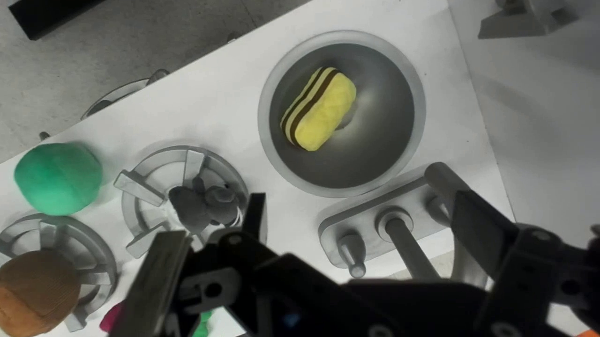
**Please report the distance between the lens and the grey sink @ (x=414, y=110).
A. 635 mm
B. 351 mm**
B

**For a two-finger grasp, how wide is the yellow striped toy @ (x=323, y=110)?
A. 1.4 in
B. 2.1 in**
B

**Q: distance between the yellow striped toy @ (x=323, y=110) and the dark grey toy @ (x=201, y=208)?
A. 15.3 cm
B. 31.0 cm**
A

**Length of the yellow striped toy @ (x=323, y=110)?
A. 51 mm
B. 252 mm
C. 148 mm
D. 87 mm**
D

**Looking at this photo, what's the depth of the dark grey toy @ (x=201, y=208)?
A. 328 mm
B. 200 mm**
A

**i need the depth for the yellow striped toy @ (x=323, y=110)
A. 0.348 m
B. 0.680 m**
A

